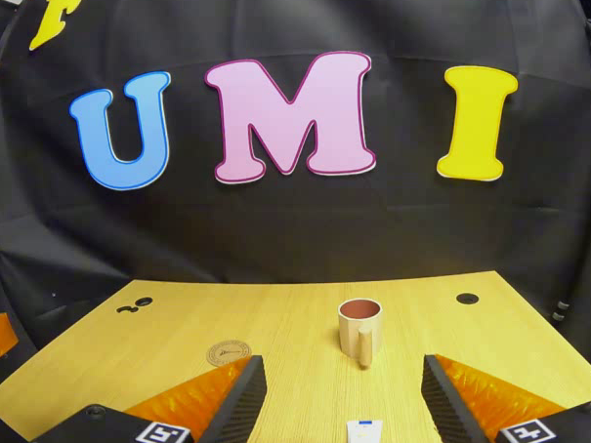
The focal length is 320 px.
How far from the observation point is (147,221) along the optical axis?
0.790 meters

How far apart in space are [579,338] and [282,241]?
37.29 inches

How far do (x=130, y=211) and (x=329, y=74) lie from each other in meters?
0.639

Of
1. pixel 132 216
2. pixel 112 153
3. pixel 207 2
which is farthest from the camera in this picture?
pixel 132 216

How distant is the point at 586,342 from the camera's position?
545 mm

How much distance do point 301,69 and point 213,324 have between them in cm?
67.1

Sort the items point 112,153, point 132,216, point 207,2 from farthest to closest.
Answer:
point 132,216 > point 112,153 > point 207,2

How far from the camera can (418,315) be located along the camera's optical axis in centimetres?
62.5

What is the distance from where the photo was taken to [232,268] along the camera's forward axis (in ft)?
2.796

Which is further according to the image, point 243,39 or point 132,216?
point 132,216

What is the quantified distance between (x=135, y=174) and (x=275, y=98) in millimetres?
401

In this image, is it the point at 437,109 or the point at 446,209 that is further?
the point at 446,209

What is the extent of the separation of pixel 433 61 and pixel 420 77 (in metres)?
0.054

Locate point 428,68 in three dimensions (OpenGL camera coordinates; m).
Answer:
(0.280, 0.386, -0.567)

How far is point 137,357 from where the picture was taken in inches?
21.12

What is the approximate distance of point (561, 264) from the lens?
65.6 cm

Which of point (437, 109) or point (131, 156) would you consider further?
point (131, 156)

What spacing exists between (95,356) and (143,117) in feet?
2.044

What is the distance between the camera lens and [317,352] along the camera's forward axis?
1.787 ft

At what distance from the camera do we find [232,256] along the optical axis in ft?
2.720

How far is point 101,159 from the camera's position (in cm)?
68.2

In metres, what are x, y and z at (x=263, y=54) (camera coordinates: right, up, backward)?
(-0.084, 0.411, -0.590)

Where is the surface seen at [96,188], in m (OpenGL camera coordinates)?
(-0.551, 0.098, -0.727)
